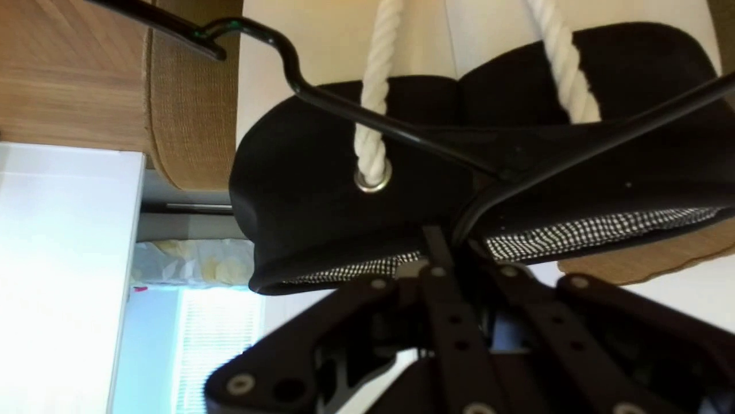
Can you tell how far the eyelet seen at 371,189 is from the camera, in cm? About 22.6 cm.
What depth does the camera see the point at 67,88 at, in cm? About 187.1 cm.
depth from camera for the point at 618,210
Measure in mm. About 197 mm.
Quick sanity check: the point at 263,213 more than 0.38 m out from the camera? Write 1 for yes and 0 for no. 0
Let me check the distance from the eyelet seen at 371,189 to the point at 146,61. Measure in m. About 0.560 m.
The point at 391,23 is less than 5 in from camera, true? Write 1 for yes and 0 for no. 0
